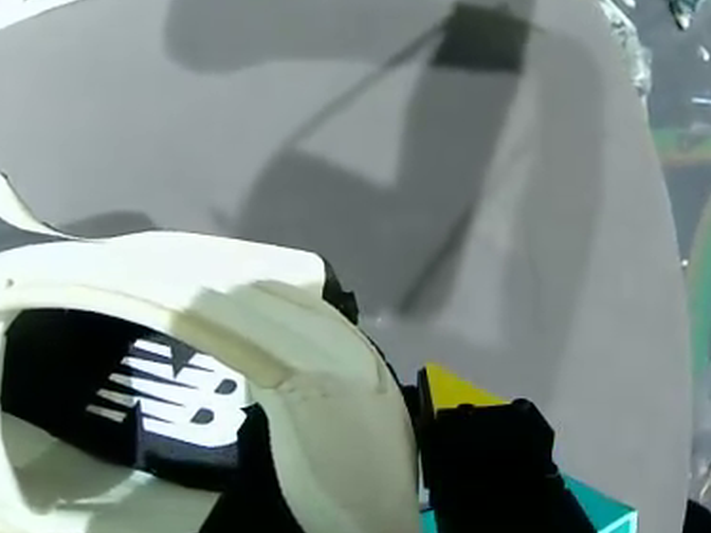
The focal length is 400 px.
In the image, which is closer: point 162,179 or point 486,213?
point 162,179

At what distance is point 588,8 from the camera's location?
1.446 feet

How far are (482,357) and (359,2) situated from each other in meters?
0.404

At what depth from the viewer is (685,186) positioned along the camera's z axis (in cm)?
139.8

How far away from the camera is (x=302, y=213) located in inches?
14.03

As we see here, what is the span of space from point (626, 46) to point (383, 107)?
5.953 feet

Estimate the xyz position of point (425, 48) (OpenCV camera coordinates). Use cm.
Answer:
(7.2, -23.8, 38.8)

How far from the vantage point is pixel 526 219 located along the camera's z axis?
389 mm

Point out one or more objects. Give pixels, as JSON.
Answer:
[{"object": "shoe", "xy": [107, 317]}, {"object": "heel collar", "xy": [359, 393]}]

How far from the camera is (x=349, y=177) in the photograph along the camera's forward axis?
1.198 feet

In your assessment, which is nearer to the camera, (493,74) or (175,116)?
(175,116)

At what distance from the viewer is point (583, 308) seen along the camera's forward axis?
15.42 inches

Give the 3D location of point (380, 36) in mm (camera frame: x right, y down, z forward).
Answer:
(20, -245, 381)

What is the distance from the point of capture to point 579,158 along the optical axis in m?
0.407

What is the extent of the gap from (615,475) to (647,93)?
1.788m

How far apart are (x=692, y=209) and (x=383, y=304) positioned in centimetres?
189.9

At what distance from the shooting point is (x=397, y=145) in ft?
1.228

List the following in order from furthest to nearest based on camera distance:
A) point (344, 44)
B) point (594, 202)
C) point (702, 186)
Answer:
1. point (702, 186)
2. point (594, 202)
3. point (344, 44)
